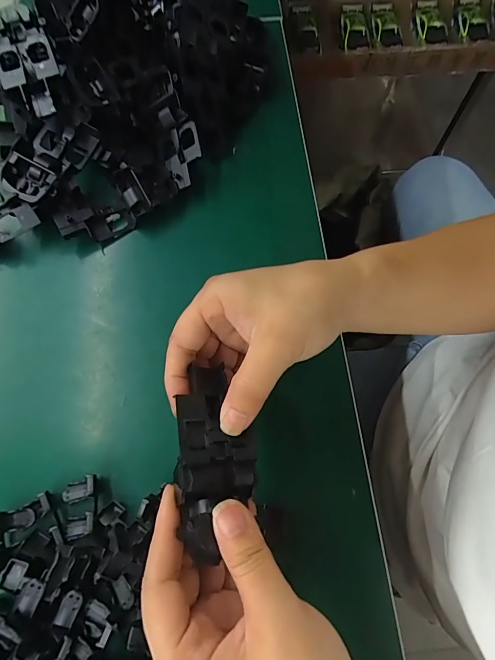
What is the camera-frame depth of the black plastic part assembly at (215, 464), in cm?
20.5
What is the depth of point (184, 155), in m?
0.322
